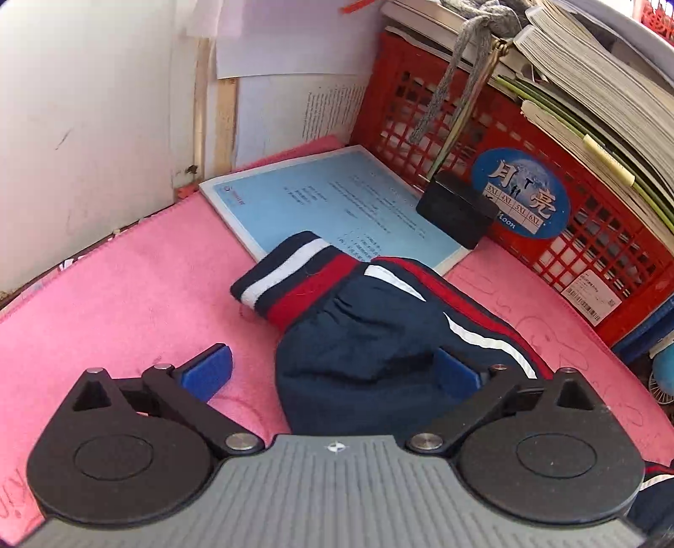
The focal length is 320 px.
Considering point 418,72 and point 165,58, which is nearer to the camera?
point 165,58

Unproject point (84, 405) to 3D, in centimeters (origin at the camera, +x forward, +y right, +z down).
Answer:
(6.3, -7.3, 3.8)

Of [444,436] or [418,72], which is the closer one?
[444,436]

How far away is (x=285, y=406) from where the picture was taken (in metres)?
0.128

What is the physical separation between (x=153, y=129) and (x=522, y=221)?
0.312 meters

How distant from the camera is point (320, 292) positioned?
6.10 inches

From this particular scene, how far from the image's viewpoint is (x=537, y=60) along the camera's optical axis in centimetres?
15.8

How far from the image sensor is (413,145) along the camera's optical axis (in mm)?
288

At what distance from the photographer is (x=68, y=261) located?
151 mm

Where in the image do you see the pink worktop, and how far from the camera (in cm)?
[126, 269], 16.0 cm

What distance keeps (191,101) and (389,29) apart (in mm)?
197

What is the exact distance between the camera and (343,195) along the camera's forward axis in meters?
0.257

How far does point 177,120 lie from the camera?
17.3 cm

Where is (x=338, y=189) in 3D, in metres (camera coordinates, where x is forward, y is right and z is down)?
(0.261, 0.003, -0.071)

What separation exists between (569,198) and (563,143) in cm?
9.7

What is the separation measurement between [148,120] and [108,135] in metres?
0.028

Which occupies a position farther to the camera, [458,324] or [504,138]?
[504,138]

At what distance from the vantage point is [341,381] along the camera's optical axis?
5.13 inches
